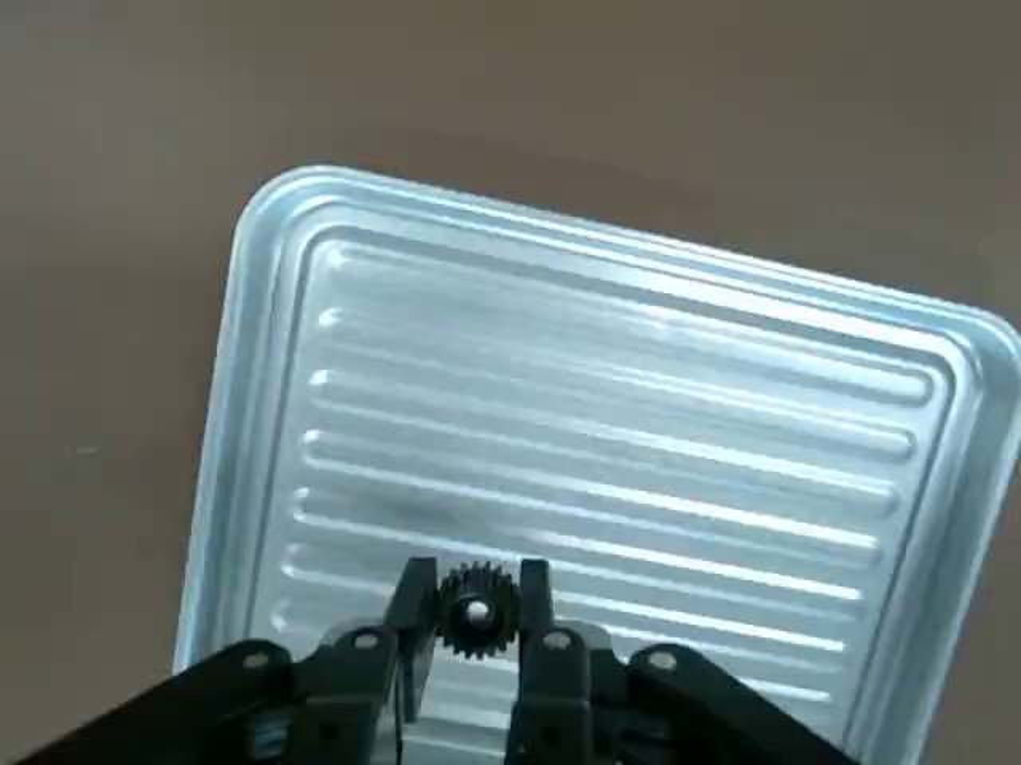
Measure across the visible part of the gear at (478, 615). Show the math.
Real span: about 2.2 cm
Edges: (478, 563), (478, 657)
Span in pixels = 657 - 563 = 94 px
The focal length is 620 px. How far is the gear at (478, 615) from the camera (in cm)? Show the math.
Depth = focal length * real span / span in pixels = 620 * 2.2 / 94 = 14.5 cm
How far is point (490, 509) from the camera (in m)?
0.209
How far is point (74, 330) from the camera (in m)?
0.201
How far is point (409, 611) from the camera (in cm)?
12.3
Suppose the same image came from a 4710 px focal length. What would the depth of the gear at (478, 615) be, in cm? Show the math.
Depth = focal length * real span / span in pixels = 4710 * 2.2 / 94 = 110.2 cm
